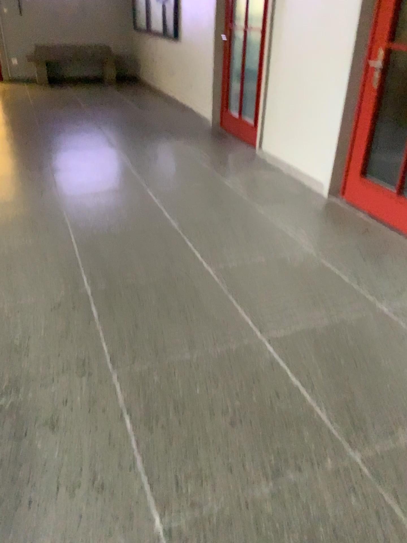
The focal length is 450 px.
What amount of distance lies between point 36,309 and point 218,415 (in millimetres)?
1083

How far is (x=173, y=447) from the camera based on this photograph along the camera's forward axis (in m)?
1.53

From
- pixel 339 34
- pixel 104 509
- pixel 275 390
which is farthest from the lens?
pixel 339 34

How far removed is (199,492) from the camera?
4.57 ft

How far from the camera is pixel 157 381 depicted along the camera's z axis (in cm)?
180

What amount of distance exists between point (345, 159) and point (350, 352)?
6.33 ft

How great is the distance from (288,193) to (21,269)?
213 cm

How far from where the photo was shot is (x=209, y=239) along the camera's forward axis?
2.90 metres

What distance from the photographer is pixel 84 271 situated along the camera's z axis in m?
2.52

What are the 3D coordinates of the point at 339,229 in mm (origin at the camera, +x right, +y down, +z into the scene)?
(934, -250, 3076)

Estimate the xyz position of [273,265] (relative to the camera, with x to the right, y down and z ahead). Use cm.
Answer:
(41, 0, 263)

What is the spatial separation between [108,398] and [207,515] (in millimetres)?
588

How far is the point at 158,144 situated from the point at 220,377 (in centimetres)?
347

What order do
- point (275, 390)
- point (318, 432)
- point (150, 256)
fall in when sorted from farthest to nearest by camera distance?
point (150, 256) → point (275, 390) → point (318, 432)

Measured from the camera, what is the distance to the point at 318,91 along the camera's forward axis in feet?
11.6

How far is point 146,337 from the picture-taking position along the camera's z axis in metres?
2.04

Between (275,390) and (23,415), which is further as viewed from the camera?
(275,390)

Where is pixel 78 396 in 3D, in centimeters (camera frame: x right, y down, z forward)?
(-48, 50, 173)

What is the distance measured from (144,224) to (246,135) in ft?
7.64

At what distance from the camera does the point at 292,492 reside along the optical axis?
4.61 ft

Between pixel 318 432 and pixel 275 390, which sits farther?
pixel 275 390

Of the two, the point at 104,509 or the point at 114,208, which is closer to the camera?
the point at 104,509

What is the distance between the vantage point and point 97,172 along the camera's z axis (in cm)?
399
